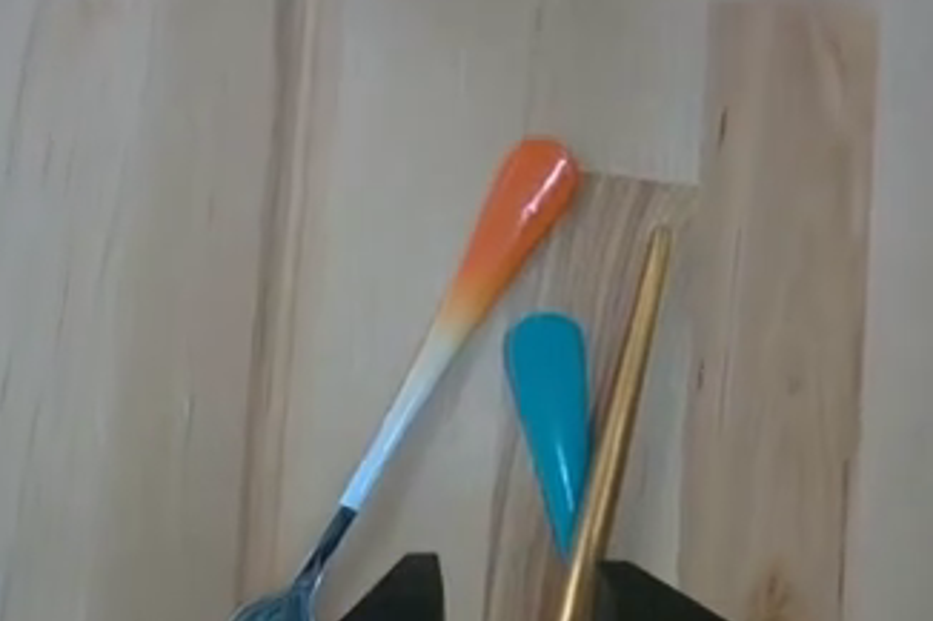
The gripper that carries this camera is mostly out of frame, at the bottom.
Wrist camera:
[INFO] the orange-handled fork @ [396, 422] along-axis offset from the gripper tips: 10 centimeters.
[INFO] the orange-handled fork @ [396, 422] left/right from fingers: 2 centimeters left.
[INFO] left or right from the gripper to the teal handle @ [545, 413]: Right.
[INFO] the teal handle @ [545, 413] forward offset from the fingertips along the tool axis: 10 centimeters.
